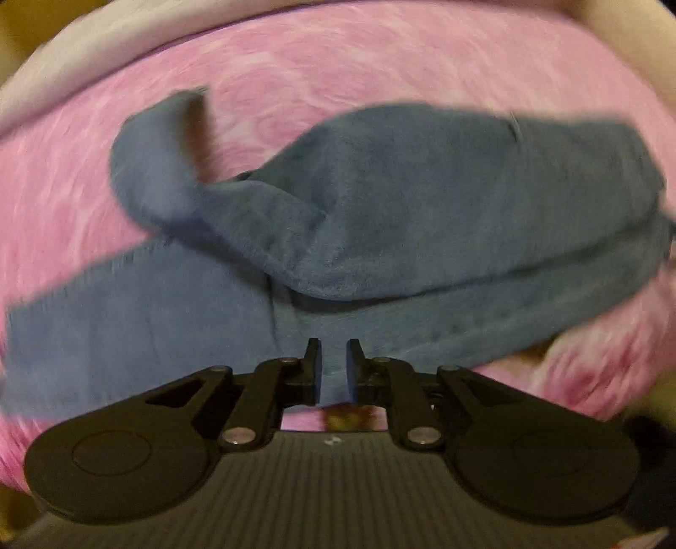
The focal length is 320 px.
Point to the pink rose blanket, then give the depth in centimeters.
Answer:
(338, 55), 38.5 centimeters

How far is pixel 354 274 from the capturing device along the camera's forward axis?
219 mm

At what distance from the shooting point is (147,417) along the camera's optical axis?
0.198ft

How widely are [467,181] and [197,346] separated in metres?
0.256

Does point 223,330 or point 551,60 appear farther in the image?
point 551,60

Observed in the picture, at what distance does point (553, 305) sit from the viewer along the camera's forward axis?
0.203 metres

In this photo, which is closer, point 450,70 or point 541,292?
point 541,292

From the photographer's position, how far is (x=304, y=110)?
1.101 feet

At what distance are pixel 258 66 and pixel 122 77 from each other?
36.8cm

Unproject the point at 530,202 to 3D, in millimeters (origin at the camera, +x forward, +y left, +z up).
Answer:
(228, -170, 59)

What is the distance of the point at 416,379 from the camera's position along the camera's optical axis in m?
0.090

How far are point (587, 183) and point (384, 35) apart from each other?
38.6 cm

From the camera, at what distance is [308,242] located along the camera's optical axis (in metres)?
0.226

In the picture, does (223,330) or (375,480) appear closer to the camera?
(375,480)

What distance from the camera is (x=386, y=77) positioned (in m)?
0.351

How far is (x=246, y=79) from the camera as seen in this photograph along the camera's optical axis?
1.253 feet

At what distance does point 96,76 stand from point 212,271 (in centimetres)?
67.1

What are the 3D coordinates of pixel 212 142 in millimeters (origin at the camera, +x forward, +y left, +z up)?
(332, 143, 154)
